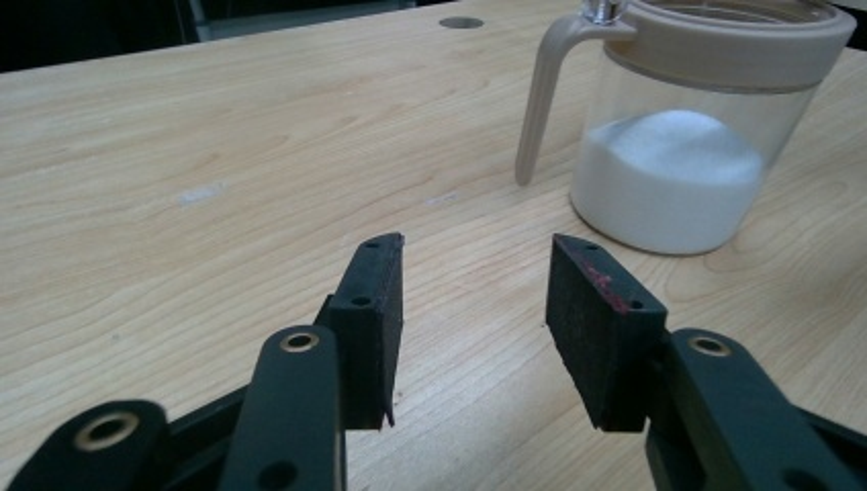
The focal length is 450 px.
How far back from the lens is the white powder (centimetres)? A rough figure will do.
18 cm.
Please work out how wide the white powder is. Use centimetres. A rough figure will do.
7 cm.
